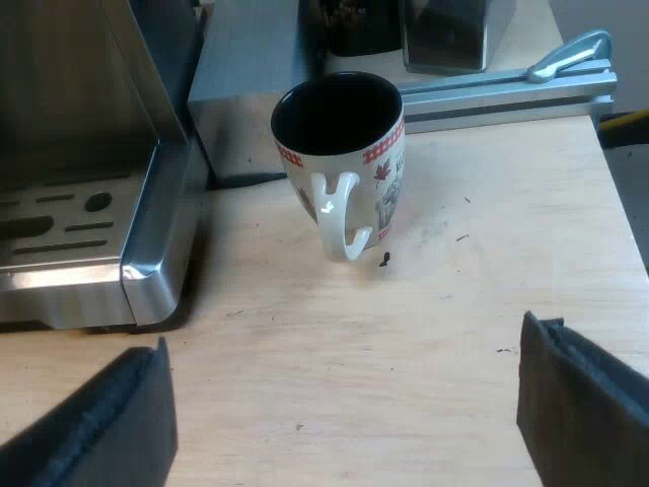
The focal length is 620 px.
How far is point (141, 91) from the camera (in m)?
0.434
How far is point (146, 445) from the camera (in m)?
0.093
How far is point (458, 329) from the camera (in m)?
0.388
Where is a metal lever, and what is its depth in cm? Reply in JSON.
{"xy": [568, 56], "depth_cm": 48.9}
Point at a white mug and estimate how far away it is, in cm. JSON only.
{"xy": [342, 158], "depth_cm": 36.2}
